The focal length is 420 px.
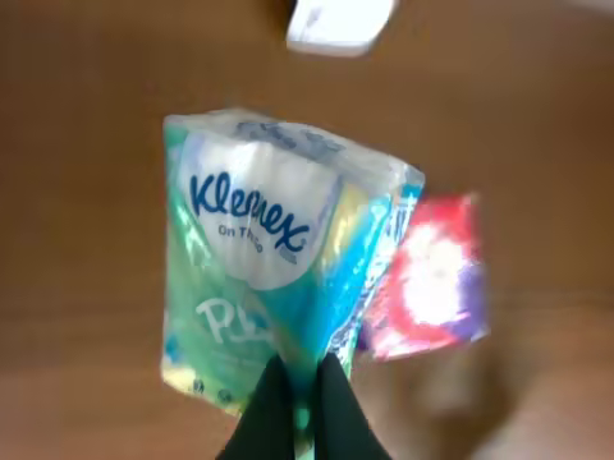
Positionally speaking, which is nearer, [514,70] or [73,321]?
[73,321]

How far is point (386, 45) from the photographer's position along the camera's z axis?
0.488 m

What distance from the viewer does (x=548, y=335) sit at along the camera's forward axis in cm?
51.9

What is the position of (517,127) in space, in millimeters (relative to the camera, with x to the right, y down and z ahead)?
(283, -138, 554)

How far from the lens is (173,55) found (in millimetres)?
390

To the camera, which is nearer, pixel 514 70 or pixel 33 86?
pixel 33 86

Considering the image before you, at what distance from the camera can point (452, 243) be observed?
423mm

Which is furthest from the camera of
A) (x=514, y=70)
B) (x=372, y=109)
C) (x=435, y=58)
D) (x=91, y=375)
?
(x=514, y=70)

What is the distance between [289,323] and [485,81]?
56.0 cm

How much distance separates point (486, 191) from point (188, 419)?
1.374 ft

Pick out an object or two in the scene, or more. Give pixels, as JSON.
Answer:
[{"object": "tissue pack", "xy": [262, 243]}]

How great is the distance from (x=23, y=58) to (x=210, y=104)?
6.07 inches

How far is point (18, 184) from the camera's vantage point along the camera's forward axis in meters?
0.327

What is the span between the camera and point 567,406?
0.513 meters

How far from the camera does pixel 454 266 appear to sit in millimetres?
419

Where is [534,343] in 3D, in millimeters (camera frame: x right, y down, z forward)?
(281, 140, 507)

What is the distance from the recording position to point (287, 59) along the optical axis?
0.435 meters
